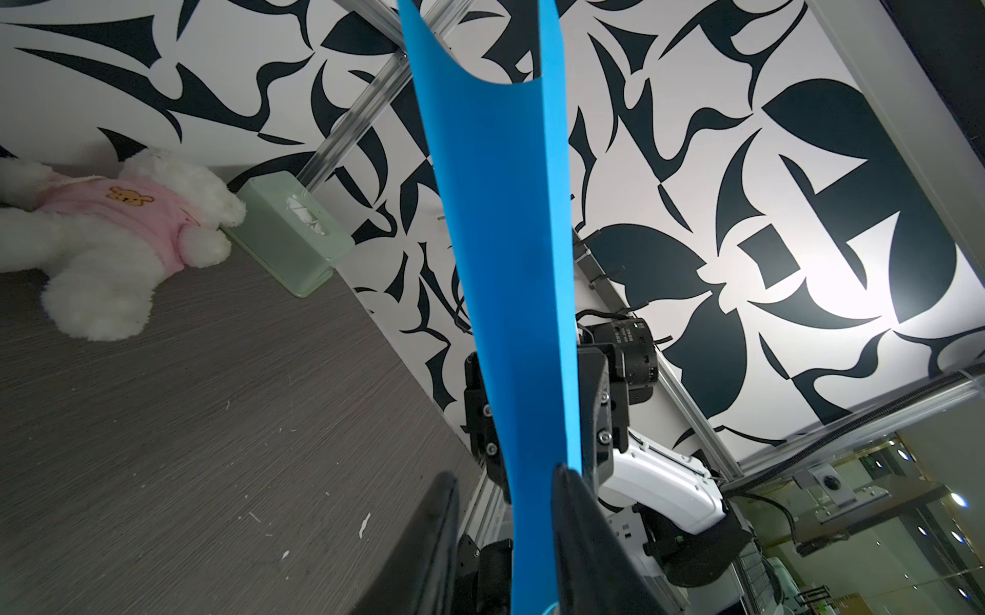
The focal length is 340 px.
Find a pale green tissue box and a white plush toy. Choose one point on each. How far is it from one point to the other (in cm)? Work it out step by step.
Pale green tissue box: at (289, 233), depth: about 60.0 cm
White plush toy: at (107, 233), depth: about 37.1 cm
Difference in the image plane: about 6.8 cm
Depth difference = 60.0 - 37.1 = 22.9 cm
Distance = sqrt(difference in the image plane^2 + depth difference^2) = sqrt(6.8^2 + 22.9^2) = 23.9 cm
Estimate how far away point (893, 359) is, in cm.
59.9
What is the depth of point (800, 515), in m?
0.627
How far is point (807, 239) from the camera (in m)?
0.597
